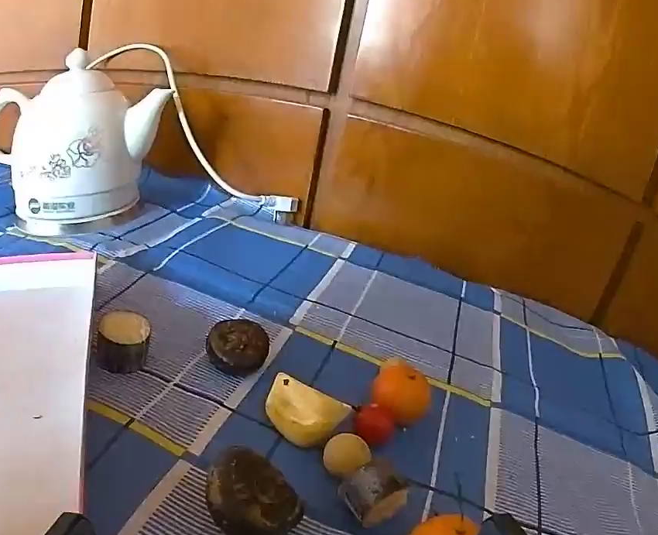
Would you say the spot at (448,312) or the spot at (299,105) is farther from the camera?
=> The spot at (299,105).
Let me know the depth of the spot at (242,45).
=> About 54 cm.
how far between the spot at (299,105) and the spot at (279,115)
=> About 3 cm.
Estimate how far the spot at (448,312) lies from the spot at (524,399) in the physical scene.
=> About 13 cm.
